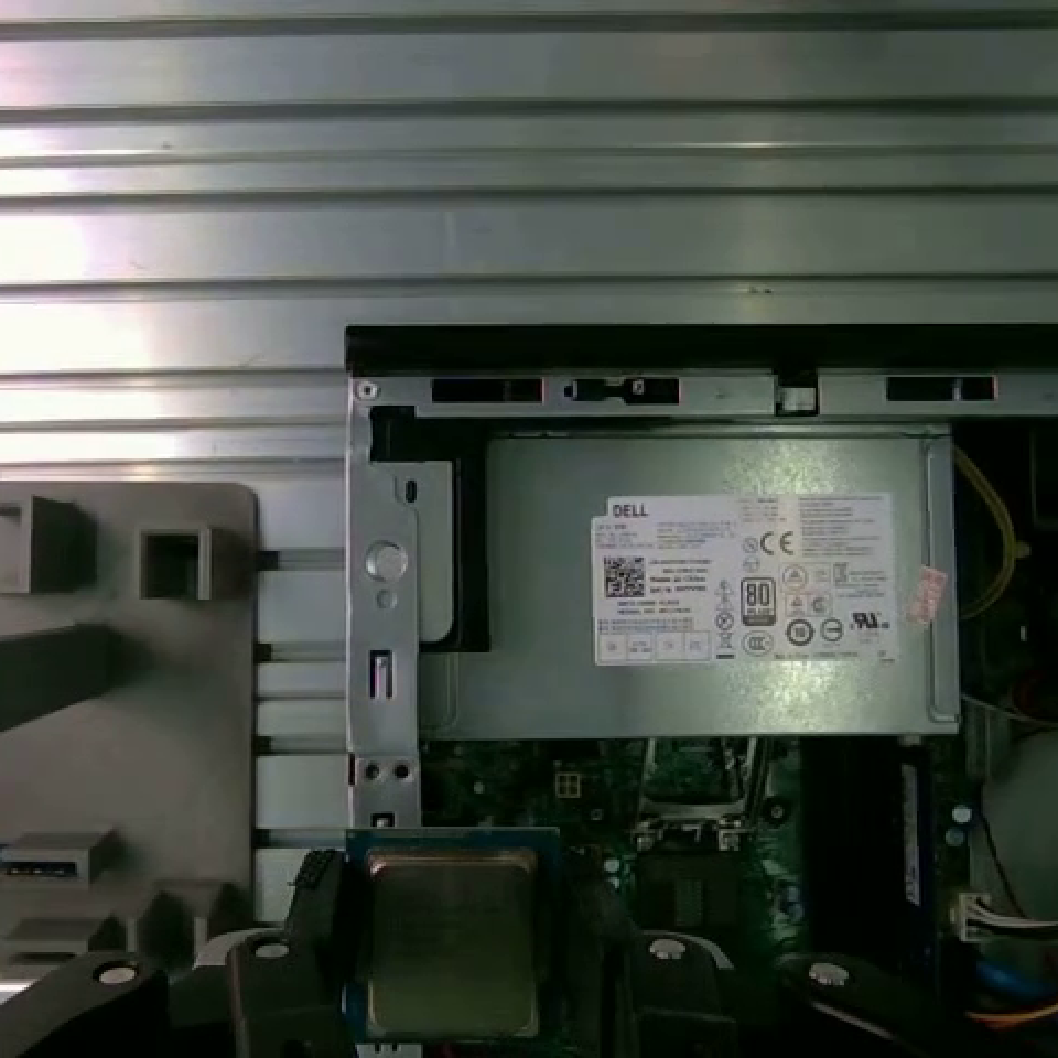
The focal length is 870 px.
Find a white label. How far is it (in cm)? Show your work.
Pixel: (704, 578)
Edges: (594, 581), (894, 574)
Size in the image = √((894 - 594)² + (581 - 574)²) = 300 px
Actual size ≈ 7.7 cm
Distance from the camera = focal length × actual size / size in the image = 870 × 7.7 / 300 = 22.3 cm
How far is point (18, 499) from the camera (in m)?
0.336
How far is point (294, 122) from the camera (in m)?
0.386
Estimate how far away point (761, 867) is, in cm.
35.7
